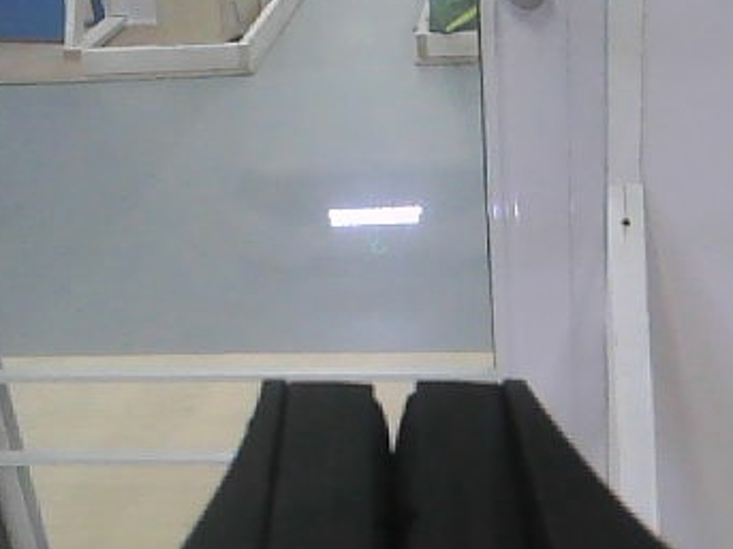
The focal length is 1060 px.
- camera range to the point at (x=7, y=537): 1.277 m
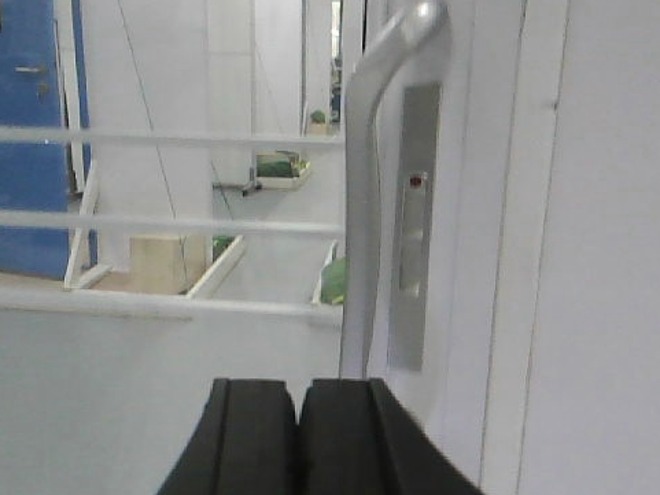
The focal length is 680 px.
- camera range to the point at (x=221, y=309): 0.558 m
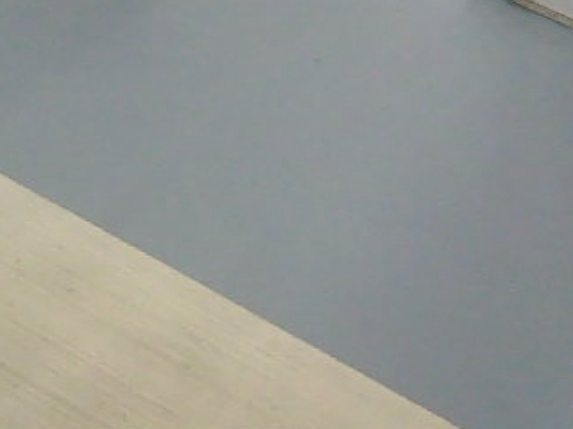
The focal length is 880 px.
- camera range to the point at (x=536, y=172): 1.990 m
